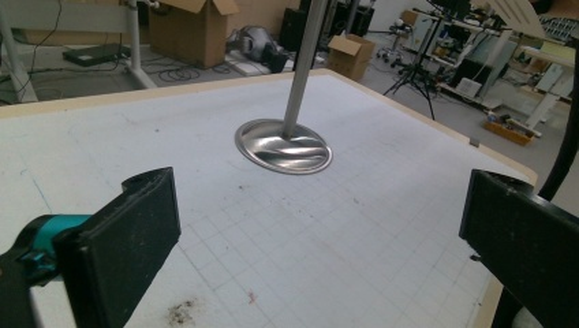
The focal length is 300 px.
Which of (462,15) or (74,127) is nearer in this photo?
(74,127)

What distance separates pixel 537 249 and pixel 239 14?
3130 millimetres

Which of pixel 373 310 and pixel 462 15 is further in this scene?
pixel 462 15

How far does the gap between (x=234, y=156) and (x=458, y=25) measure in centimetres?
383.2

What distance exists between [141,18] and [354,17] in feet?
7.461

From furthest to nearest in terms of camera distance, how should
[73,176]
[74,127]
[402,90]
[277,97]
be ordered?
[402,90] > [277,97] > [74,127] > [73,176]

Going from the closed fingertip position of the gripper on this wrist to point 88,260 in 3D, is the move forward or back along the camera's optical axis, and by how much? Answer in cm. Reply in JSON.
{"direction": "back", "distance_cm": 6.1}

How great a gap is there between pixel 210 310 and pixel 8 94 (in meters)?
1.842

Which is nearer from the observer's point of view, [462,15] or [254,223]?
[254,223]

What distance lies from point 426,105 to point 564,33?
1.791m

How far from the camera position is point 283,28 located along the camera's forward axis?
3.134 meters

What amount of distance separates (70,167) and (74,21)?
5.763ft

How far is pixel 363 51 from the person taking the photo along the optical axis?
2.815 meters

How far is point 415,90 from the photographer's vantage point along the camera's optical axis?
3.187 metres

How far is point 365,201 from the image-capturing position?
38.4 centimetres

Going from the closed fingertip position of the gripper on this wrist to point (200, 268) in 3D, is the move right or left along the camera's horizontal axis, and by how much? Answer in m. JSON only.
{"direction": "left", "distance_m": 0.087}

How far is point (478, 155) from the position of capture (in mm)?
599

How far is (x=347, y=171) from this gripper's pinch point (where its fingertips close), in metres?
0.328

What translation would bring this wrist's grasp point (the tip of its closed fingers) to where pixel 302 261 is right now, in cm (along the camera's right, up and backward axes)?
(0.3, -8.7, -17.2)

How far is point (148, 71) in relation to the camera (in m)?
2.030

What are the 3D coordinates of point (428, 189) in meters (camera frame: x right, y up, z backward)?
(0.209, -0.038, -0.446)

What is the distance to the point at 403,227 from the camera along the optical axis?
1.182ft

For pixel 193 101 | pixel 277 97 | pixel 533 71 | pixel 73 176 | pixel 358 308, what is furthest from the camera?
pixel 533 71

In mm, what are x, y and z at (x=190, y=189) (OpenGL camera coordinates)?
(-110, -28, -330)

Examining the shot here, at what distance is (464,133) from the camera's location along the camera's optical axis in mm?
2535

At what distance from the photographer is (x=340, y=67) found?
2.887 meters

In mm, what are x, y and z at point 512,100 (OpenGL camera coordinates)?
(2645, 754, -3485)
